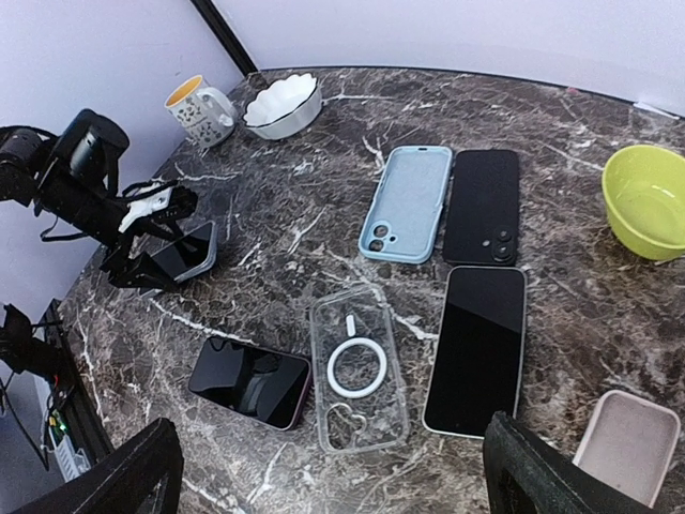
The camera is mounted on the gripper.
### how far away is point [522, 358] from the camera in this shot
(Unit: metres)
Point [522, 358] sits about 0.258 metres away.

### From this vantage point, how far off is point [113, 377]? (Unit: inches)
17.3 inches from the camera.

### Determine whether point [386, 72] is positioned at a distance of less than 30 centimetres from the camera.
no

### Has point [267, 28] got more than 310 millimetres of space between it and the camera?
yes

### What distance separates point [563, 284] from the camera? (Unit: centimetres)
I'd estimate 27.2 centimetres.

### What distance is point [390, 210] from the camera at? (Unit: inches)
It's roughly 15.2 inches from the lens.

